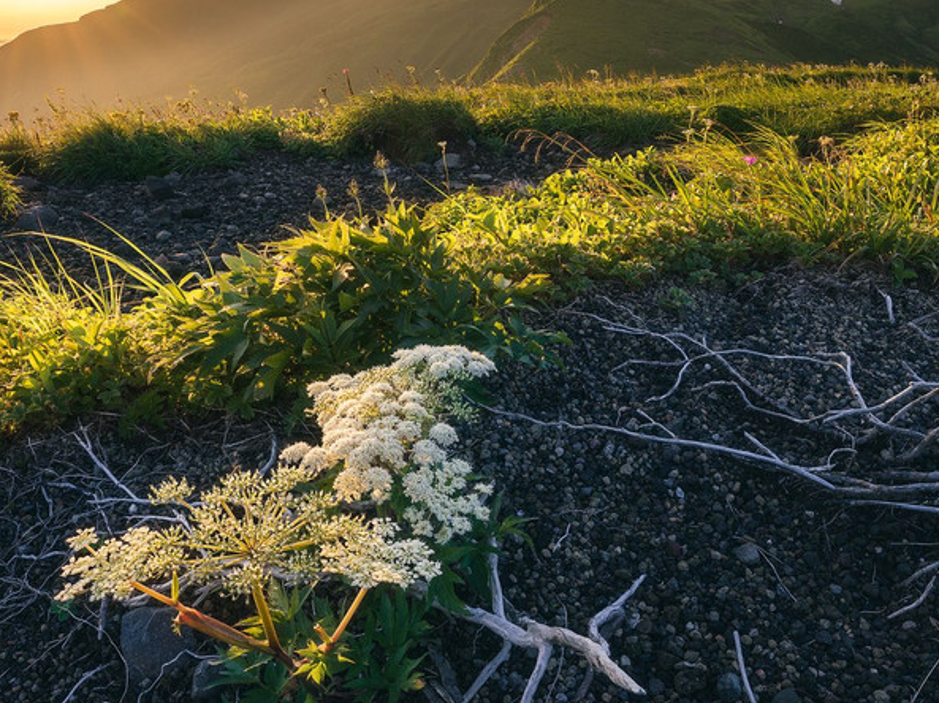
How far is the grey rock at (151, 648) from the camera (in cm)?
64.0
